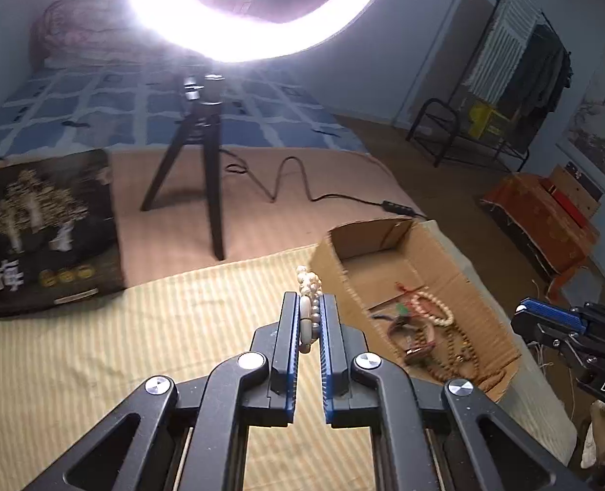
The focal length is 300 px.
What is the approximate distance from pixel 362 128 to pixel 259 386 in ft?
6.434

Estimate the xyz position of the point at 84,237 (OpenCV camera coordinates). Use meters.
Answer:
(-0.184, -0.003, 0.206)

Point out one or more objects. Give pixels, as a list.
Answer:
- pearl necklace (306, 304)
- black printed bag (16, 235)

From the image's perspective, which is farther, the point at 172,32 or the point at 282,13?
the point at 282,13

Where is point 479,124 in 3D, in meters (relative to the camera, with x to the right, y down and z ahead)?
(1.273, -0.853, 1.755)

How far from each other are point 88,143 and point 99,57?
0.559 m

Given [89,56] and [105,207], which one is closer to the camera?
[105,207]

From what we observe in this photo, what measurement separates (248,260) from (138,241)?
13.7 centimetres

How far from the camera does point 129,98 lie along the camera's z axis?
570 millimetres

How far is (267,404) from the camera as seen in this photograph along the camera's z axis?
70 mm

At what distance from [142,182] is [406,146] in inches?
71.46

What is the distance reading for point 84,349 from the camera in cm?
21.0

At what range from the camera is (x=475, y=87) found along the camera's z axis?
1517mm

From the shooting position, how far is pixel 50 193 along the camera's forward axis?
0.173 metres

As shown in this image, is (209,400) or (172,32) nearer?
(209,400)

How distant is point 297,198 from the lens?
47.3 cm

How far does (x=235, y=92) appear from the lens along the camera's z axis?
2.520 ft

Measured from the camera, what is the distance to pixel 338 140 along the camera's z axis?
71.6 cm
